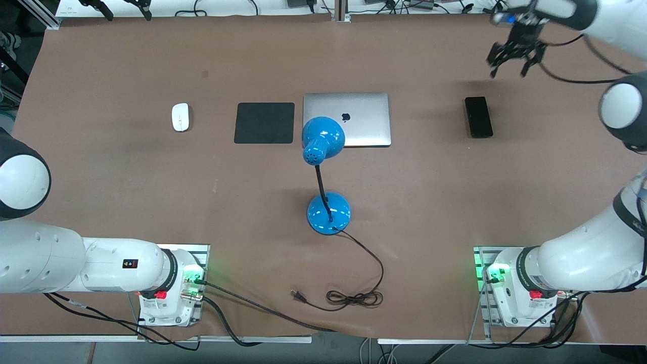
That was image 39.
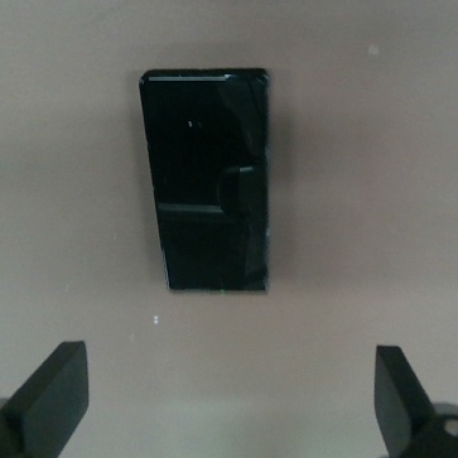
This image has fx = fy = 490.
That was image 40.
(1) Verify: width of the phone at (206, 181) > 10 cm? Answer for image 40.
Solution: No
